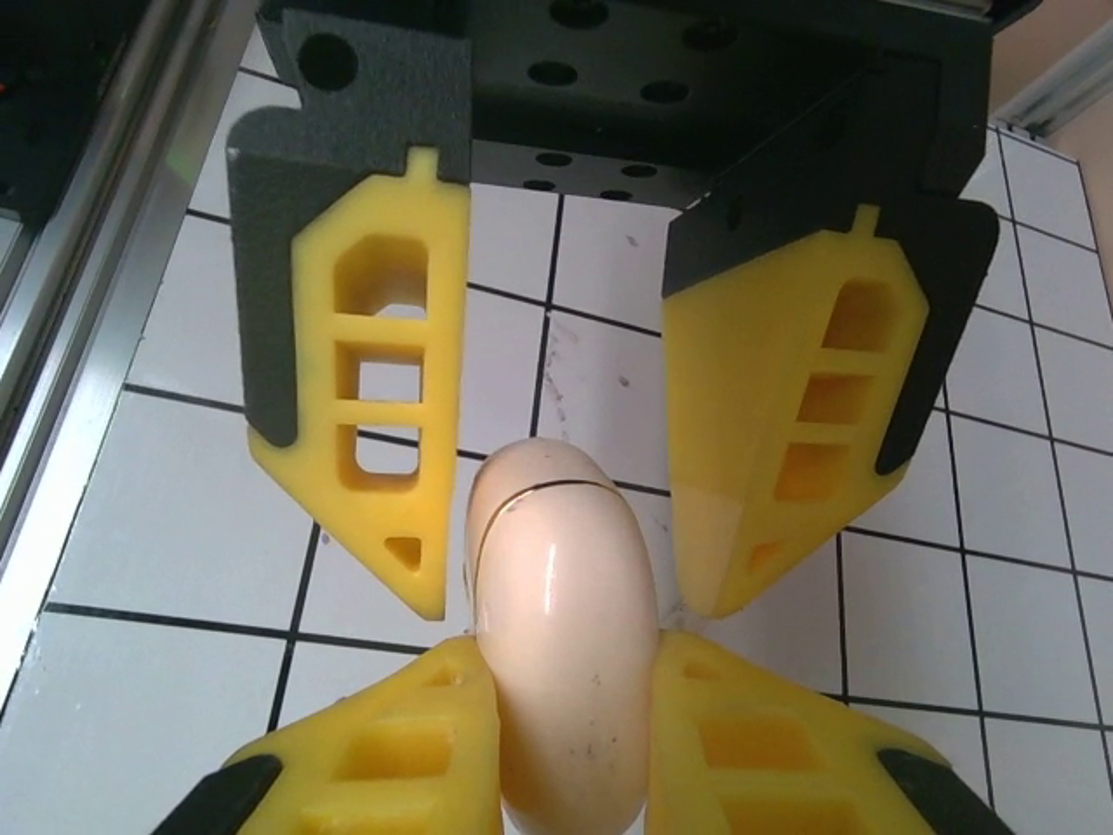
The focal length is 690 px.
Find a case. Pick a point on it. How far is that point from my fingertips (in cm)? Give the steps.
Where the fingertips would meet: at (571, 678), depth ≈ 9.3 cm
Case: at (560, 531), depth ≈ 8.2 cm
Forward = object depth - fingertip depth = 8.2 - 9.3 = -1.1 cm
Right of the fingertips ≈ -0.1 cm
Down from the fingertips ≈ -2.2 cm
Distance = √(forward² + right² + down²) = √((-1.1)² + (-0.1)² + (-2.2)²) = 2.5 cm
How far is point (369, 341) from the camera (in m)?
0.081
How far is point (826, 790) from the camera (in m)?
0.057
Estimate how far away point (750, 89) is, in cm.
9.4
